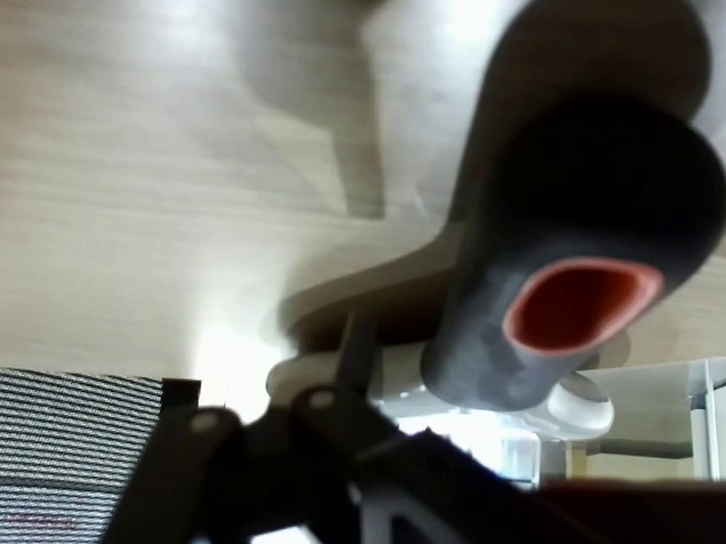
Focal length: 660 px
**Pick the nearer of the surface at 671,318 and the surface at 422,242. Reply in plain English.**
The surface at 422,242 sits closer.

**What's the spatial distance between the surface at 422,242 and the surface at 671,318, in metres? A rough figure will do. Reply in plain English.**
Looks like 0.09 m.

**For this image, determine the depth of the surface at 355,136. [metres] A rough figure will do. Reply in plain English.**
Depth: 0.11 m.

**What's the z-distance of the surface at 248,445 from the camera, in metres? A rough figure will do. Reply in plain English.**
It's about 0.11 m away.

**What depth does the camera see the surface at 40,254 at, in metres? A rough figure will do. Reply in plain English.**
About 0.20 m from the camera.

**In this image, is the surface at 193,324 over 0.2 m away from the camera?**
Yes.

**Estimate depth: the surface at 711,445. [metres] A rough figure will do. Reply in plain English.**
3.77 m.

